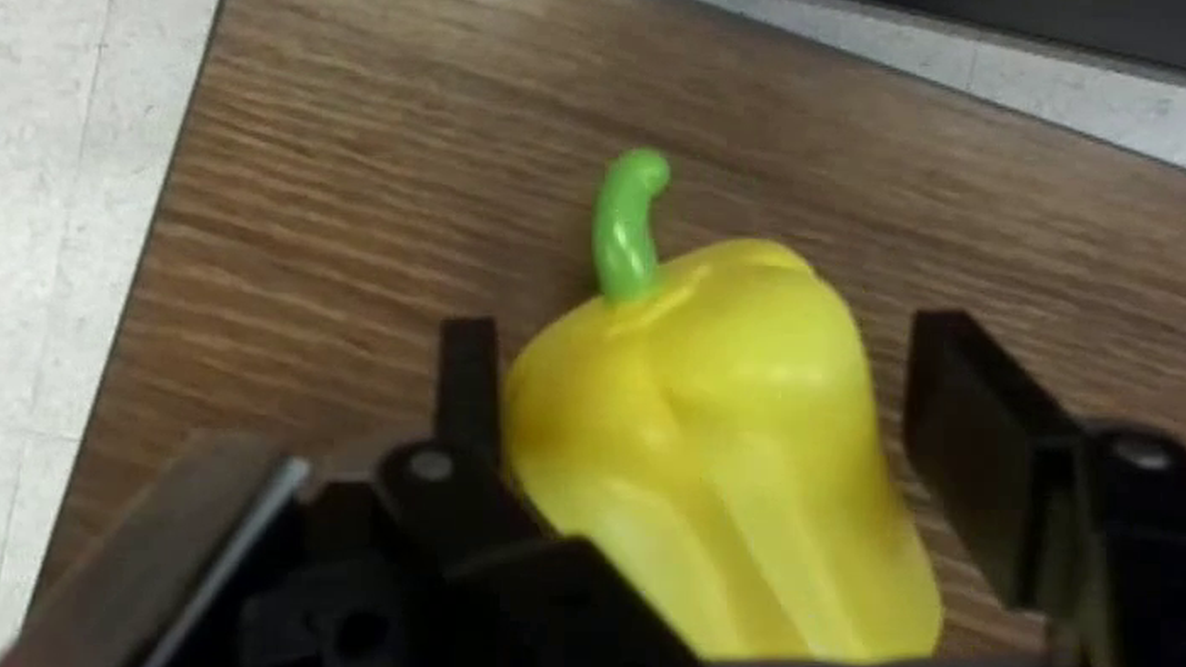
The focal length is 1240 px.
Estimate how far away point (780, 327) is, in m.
0.140
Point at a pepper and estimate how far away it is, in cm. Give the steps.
Location: (693, 457)
Endpoints: (579, 307), (940, 623)
Span in the image = sqrt((940 - 579)**2 + (623 - 307)**2) = 480 px
Physical span ~ 5.6 cm
Distance from the camera = focal length * physical span / span in the image = 1240 * 5.6 / 480 = 14.5 cm
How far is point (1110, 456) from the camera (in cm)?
12.4
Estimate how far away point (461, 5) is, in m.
0.173
